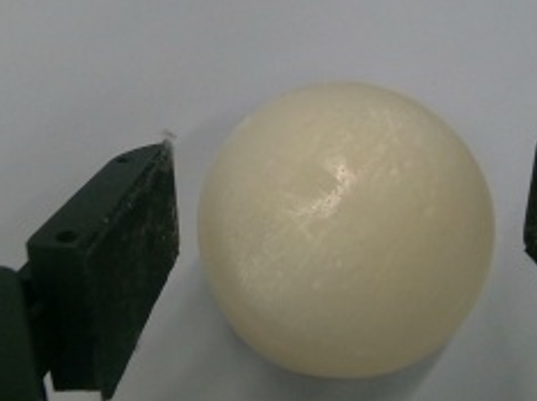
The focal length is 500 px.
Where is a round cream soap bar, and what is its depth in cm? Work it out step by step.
Position in the image: (345, 209)
Edge pixels: (346, 83), (346, 376)
Span in pixels = 376 - 83 = 293 px
Physical span ≈ 6.4 cm
Distance = focal length · physical span / span in pixels = 500 · 6.4 / 293 = 10.9 cm
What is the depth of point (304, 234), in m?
0.102
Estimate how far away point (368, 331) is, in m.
0.097
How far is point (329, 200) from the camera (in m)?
0.105
